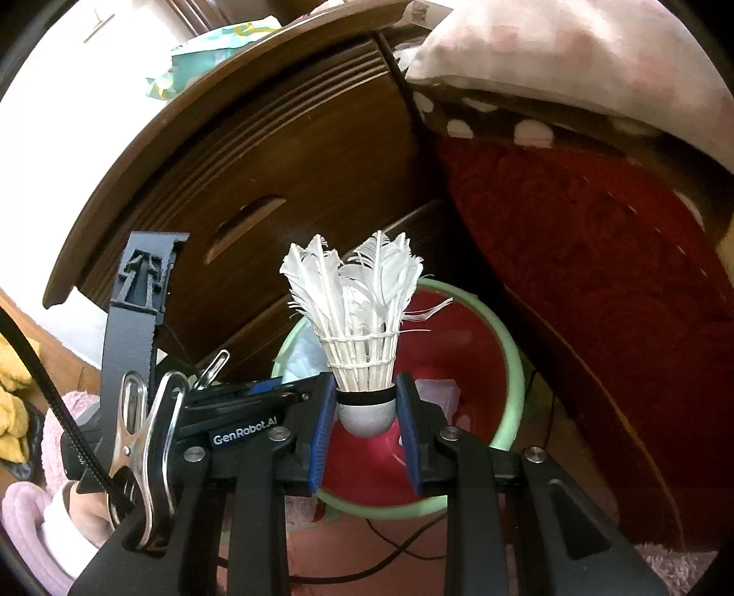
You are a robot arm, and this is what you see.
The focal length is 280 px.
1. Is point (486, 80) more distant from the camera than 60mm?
yes
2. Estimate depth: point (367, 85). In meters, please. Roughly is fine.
0.18m
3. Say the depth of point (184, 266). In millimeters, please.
232mm
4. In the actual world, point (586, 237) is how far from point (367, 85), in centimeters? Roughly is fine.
21cm
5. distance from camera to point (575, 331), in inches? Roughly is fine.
8in
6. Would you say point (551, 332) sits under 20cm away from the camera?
no
